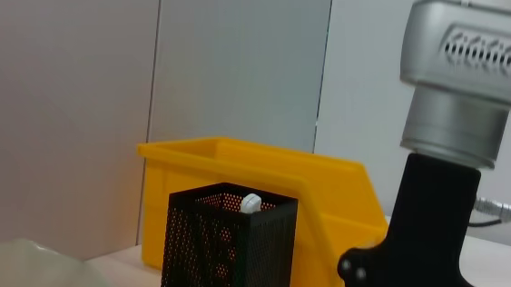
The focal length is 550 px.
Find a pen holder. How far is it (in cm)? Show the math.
Pixel: (225, 264)
Opposite edges: (163, 252), (291, 265)
Apparent span = √((291 - 163)² + (265 - 252)²) = 129 px
True span ≈ 9.7 cm
Depth = focal length × true span / apparent span = 550 × 9.7 / 129 = 41.4 cm
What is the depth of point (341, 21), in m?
0.925
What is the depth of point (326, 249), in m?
0.443
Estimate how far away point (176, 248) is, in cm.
39.7
